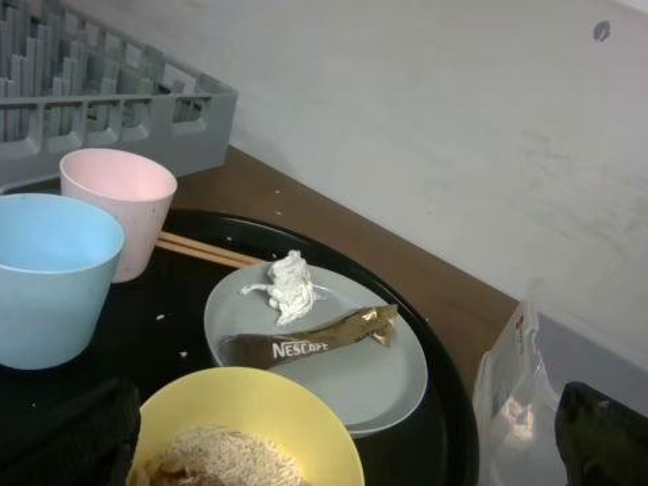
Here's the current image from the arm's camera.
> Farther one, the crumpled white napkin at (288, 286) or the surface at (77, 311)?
The crumpled white napkin at (288, 286)
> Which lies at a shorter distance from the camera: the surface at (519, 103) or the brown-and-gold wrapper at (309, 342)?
The brown-and-gold wrapper at (309, 342)
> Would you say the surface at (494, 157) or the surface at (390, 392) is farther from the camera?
The surface at (494, 157)
